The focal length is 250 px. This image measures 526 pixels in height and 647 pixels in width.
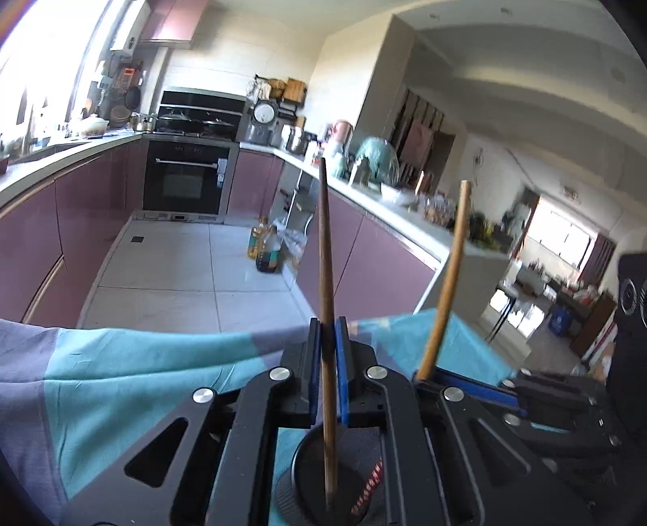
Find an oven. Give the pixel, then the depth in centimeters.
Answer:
(184,182), 189.6 centimeters

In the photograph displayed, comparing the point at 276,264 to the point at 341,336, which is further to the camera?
the point at 276,264

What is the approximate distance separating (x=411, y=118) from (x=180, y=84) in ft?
10.49

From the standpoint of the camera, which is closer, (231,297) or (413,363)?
(413,363)

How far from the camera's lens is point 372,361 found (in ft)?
0.30

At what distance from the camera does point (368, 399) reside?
0.07 m

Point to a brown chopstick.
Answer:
(326,259)

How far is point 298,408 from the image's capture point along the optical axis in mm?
69

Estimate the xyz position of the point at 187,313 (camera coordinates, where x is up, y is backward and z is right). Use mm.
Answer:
(-285, -1202, -756)

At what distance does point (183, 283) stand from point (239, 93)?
204.4 cm

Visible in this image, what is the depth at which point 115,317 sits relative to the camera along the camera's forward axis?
0.94m

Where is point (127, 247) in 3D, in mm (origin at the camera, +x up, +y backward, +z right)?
(110, -1445, -1500)

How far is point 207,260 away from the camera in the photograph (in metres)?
1.70

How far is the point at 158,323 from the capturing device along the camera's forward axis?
3.472 feet

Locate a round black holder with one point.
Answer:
(319,486)

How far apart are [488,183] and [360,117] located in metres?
3.86

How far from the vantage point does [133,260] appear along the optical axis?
136.2cm

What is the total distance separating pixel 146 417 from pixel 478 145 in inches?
206.01

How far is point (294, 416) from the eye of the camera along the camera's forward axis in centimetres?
6.7

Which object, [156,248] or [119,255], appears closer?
[119,255]
